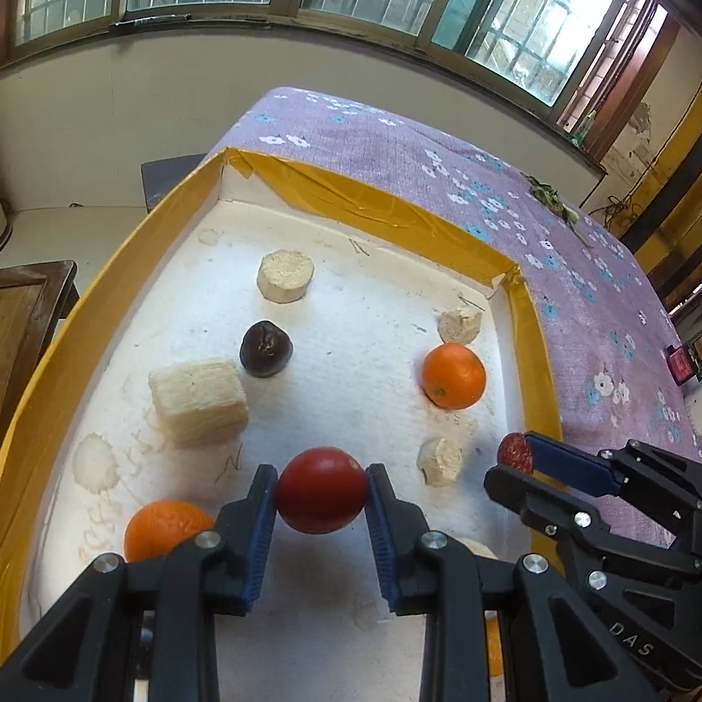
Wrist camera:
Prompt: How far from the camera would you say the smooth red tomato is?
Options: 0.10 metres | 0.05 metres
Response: 0.10 metres

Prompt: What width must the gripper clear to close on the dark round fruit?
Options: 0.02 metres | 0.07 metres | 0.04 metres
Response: 0.02 metres

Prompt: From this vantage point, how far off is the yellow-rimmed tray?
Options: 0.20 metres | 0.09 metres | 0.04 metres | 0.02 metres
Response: 0.09 metres

